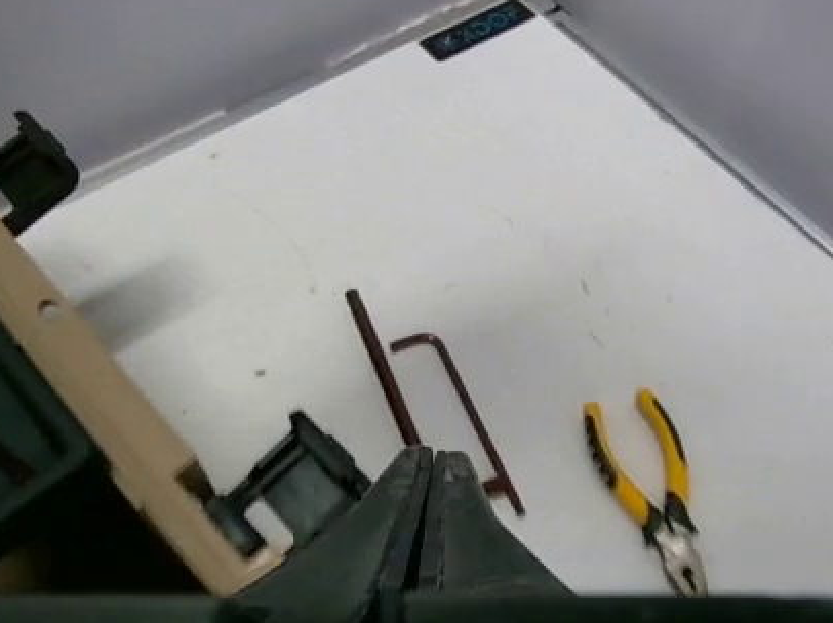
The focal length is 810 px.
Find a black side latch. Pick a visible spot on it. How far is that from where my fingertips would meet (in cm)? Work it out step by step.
Where the fingertips would meet: pixel (433, 467), depth ≈ 14.9 cm
Black side latch: pixel (29, 169), depth ≈ 44.5 cm
Forward = object depth − fingertip depth = 44.5 − 14.9 = 29.6 cm
Right of the fingertips ≈ -23.6 cm
Down from the fingertips ≈ -13.2 cm
Distance = √(forward² + right² + down²) = √(29.6² + (-23.6)² + (-13.2)²) = 40.1 cm
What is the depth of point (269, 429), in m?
0.524
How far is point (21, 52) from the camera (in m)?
0.545
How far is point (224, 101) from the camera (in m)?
0.677
